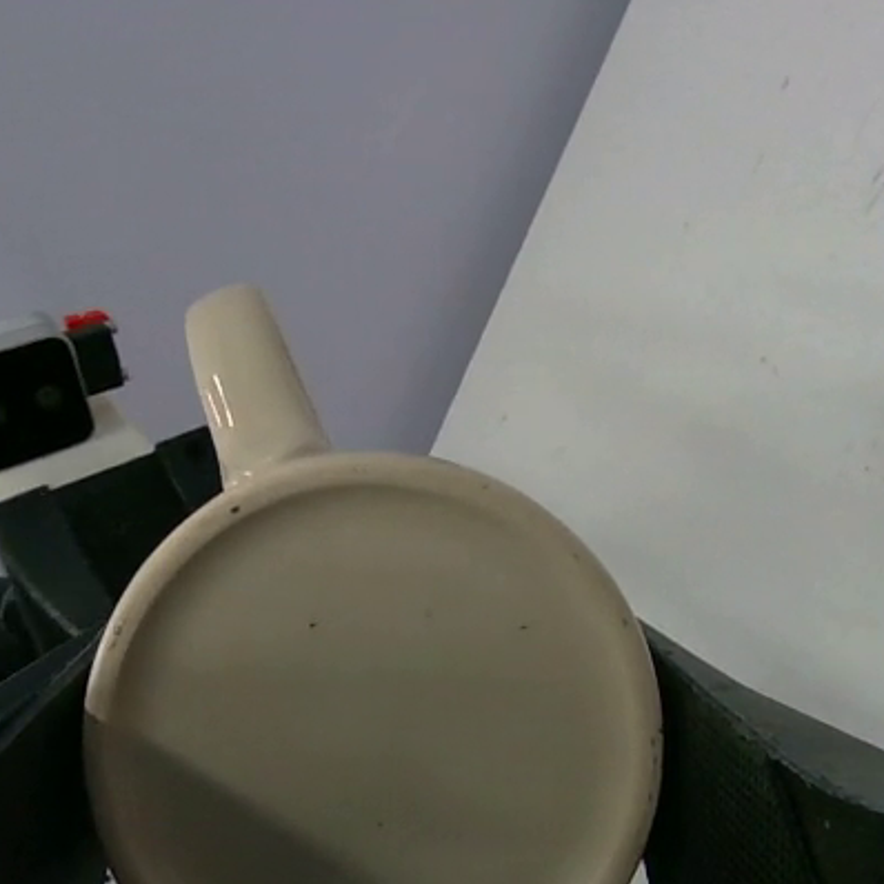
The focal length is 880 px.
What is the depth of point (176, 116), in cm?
61.5
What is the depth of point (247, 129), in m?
0.633
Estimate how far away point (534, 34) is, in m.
0.676
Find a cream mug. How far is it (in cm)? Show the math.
Pixel: (374, 734)
Edge pixels: (114, 613), (659, 760)
Size in the image = √((659 - 114)² + (760 - 613)²) = 564 px
True size ≈ 7.1 cm
Depth = focal length · true size / size in the image = 880 · 7.1 / 564 = 11.1 cm
